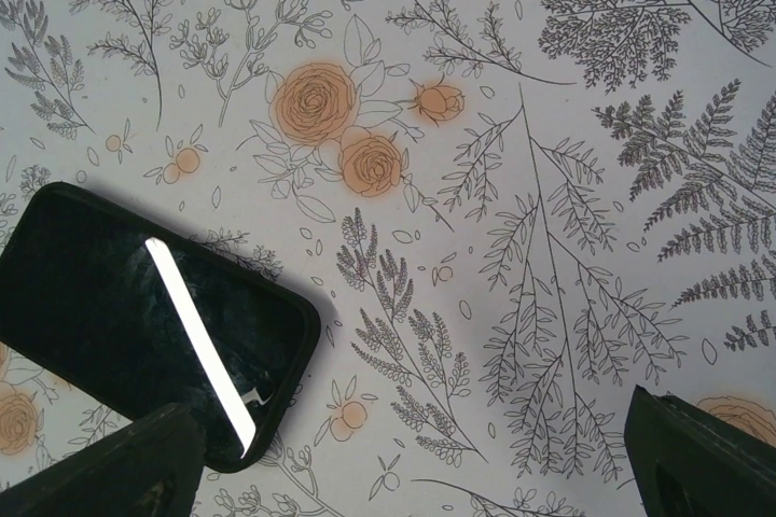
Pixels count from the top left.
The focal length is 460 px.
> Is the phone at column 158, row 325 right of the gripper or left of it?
left
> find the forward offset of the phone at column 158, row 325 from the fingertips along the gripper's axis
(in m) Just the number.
0.089
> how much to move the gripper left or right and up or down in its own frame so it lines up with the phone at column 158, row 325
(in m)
left by 0.111, then down by 0.035
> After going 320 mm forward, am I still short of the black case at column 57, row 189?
no
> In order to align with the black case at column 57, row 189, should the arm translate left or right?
left
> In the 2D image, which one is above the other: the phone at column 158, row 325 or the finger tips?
the phone at column 158, row 325
